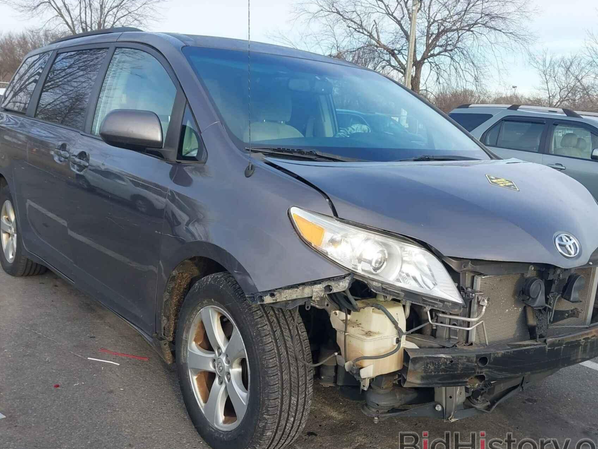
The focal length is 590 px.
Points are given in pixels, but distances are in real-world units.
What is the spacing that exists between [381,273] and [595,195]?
25.1ft

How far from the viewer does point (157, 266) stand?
2.87m

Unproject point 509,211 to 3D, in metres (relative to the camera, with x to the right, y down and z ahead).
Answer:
(0.86, -0.06, 2.41)

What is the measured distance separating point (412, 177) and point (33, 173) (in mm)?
2938

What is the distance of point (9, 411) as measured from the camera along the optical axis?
2.96 meters

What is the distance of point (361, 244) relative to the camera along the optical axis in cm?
222

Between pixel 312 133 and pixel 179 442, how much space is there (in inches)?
64.7

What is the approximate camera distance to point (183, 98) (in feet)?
9.54

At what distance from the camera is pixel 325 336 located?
255 cm

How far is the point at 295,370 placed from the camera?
2348mm

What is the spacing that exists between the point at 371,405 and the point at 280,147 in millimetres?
1230

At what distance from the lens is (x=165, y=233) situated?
9.14 ft

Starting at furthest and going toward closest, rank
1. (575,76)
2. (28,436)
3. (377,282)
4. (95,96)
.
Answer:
(575,76) → (95,96) → (28,436) → (377,282)

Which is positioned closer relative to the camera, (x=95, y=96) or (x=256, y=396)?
(x=256, y=396)

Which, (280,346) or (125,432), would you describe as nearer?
(280,346)

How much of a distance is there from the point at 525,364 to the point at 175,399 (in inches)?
71.8

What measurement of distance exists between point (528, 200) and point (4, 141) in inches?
163

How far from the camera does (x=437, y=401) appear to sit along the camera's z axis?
2.36m

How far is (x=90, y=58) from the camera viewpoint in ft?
13.0

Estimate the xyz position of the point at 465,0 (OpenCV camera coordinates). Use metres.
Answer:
(7.19, -9.66, 25.45)

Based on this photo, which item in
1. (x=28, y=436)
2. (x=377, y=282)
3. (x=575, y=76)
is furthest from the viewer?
(x=575, y=76)

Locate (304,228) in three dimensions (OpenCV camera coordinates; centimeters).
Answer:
(2, 2, 225)

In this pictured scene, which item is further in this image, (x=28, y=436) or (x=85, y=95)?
(x=85, y=95)
